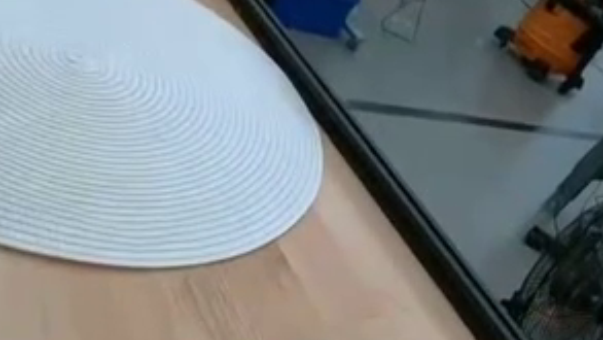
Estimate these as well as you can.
Guess how far the surface at <601, 320> is from the lens. I need it in metres. Roughly is fine. Just the number.
1.71
depth from camera for the white round disc @ <29, 85>
I need it in metres. Roughly is fine. Just the number.
0.42
distance the surface at <89, 194> and the white round disc @ <29, 85>
I need it in metres. Roughly is fine. Just the number.
0.10
Identify whichever of the surface at <89, 194> and the surface at <418, 213> lies farther from the camera.
surface at <418, 213>
Find the distance between the surface at <120, 64> and the camera. I need it in metres. Roughly is fine. Just the number.
0.49
Is the surface at <416, 163> at a shallower depth than the surface at <515, 58>? Write 1 for yes and 0 for no.
1
distance from camera to the surface at <429, 91> (metres)? Roughly is fine. Just the number.
3.08
How far apart are the surface at <429, 91> and the surface at <418, 213> in real space, point to point (metres)? Roughly is fine. Just the number.
2.66
